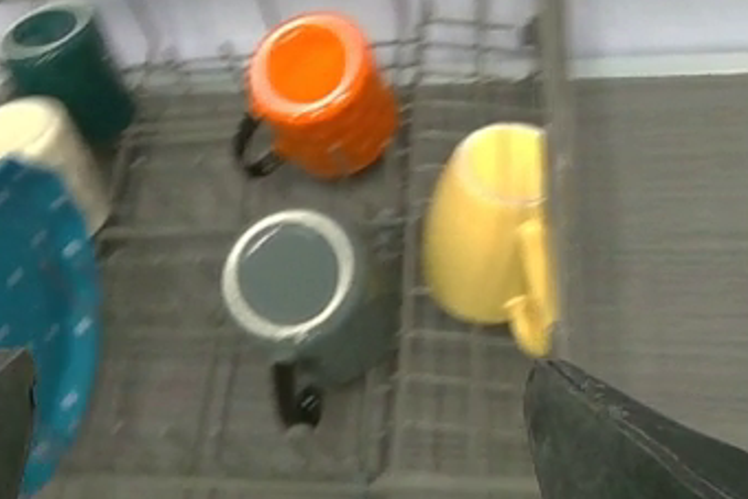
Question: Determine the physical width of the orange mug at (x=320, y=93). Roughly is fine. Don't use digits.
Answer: ten centimetres

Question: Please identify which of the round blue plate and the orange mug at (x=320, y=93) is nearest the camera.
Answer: the round blue plate

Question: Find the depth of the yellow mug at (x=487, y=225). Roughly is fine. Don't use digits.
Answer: forty-five centimetres

